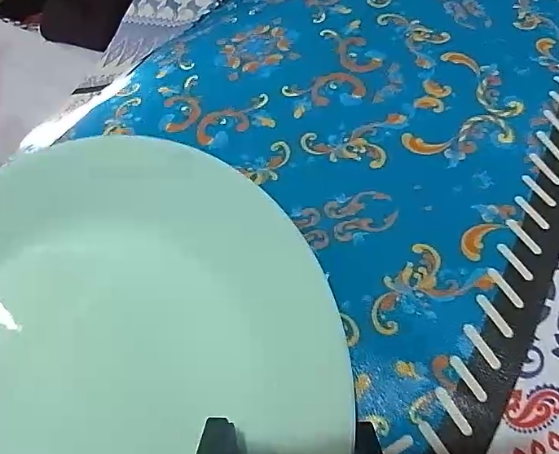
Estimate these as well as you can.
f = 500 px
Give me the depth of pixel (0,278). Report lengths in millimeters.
Pixel (0,278) appears at a camera distance of 159 mm.

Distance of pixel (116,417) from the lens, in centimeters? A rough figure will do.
The distance between the lens and pixel (116,417) is 13 cm.

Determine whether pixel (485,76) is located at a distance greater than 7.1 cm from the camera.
Yes

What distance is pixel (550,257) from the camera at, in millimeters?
The z-distance from the camera to pixel (550,257) is 130 mm.

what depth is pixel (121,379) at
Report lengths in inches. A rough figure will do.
In this image, the depth of pixel (121,379) is roughly 5 in.

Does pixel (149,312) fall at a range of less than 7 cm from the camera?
No

